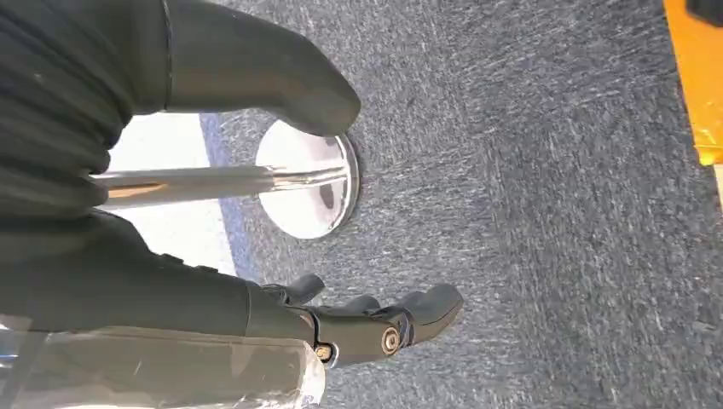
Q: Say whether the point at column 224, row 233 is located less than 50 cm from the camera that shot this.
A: no
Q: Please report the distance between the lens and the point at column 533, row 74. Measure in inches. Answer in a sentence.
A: The camera is separated from the point at column 533, row 74 by 24.4 in.
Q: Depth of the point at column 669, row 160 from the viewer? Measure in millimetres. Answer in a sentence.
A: The distance from the camera to the point at column 669, row 160 is 541 mm.
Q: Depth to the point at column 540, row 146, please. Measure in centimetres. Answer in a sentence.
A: Relative to the camera, the point at column 540, row 146 sits at a depth of 63.4 cm.
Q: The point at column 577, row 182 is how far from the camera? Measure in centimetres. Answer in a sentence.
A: The z-distance from the camera to the point at column 577, row 182 is 61.2 cm.
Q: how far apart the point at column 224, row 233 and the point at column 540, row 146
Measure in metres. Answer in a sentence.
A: The point at column 224, row 233 and the point at column 540, row 146 sit about 0.949 m from each other.
